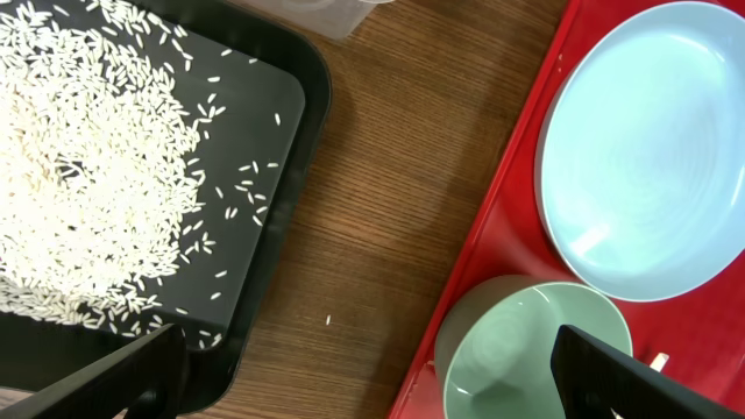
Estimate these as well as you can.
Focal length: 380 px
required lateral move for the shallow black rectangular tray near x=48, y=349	Left
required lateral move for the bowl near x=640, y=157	Right
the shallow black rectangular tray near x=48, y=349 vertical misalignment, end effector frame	2.8 inches down
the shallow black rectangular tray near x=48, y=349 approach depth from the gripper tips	2.6 inches
